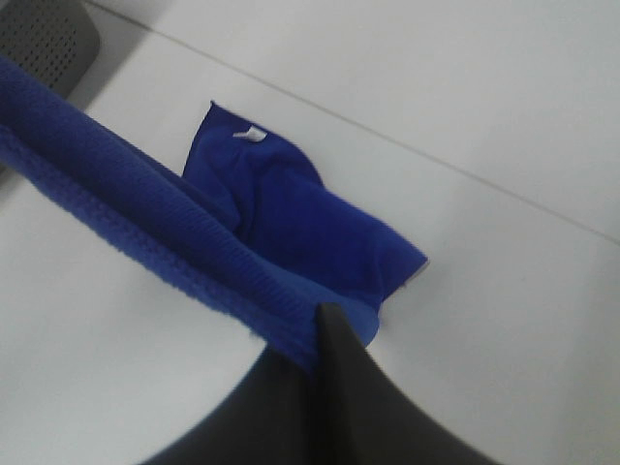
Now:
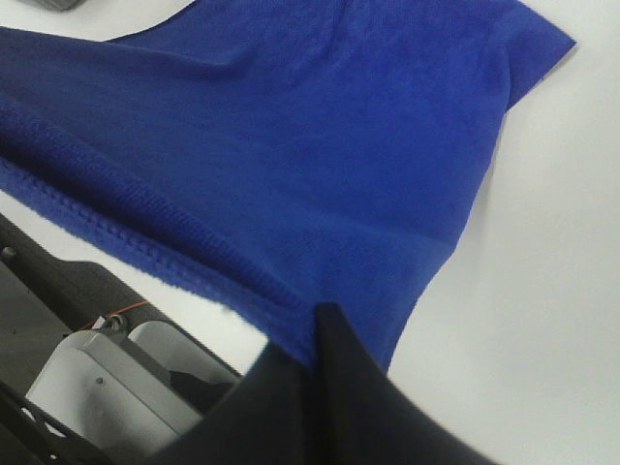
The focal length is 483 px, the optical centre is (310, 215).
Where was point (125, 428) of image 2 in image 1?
out of view
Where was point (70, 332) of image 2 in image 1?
out of view
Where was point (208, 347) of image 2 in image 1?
out of view
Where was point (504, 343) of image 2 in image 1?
out of view
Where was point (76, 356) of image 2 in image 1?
out of view
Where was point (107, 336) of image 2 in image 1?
out of view
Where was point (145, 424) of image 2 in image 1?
out of view
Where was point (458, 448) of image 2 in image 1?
on the gripper
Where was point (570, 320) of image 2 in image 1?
out of view
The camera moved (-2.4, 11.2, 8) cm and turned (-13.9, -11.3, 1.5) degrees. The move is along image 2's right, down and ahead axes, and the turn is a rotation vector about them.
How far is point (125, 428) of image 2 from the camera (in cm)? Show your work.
Match in image 1: out of view, so can't triangulate
Depth ≈ 67.9 cm
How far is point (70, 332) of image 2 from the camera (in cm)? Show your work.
Match in image 1: out of view, so can't triangulate
Depth ≈ 127.0 cm
